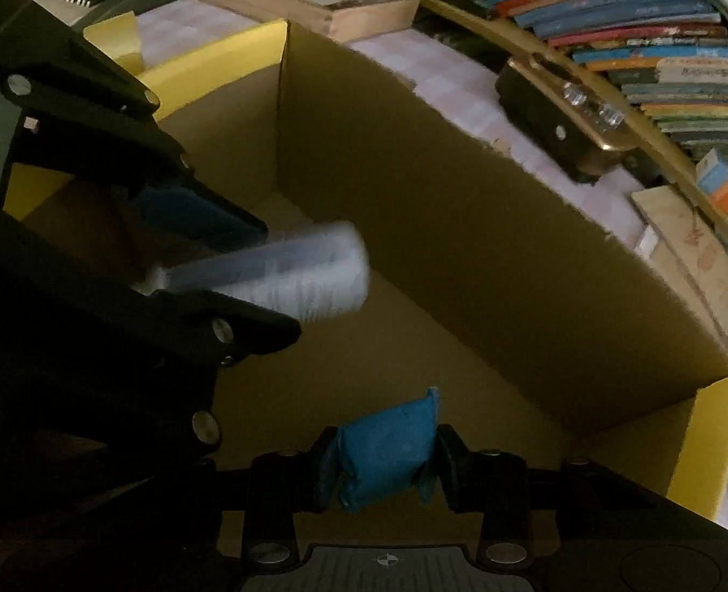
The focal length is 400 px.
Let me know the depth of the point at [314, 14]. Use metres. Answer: Somewhere near 0.32 m.
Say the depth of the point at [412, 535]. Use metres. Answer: Around 0.16 m.
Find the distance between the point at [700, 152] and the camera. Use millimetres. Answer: 337 mm or so.
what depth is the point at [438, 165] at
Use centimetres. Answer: About 15 cm from the camera.
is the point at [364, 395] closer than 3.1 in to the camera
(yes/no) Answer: No.
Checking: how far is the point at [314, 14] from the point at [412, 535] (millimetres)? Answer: Best guess: 428 mm.
